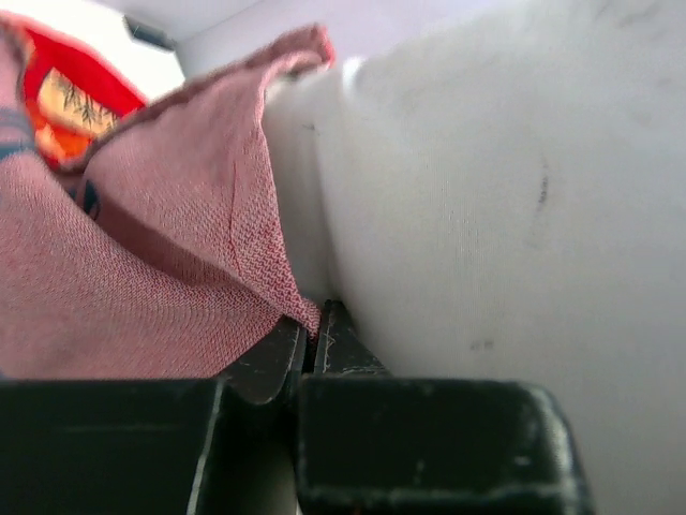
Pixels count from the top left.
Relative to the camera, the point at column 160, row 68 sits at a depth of 26 inches.
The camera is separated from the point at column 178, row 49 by 31 inches.
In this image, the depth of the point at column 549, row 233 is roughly 6 inches.
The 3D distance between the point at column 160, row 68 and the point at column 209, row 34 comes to 6 inches.
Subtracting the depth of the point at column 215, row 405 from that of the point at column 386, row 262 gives 5 inches.
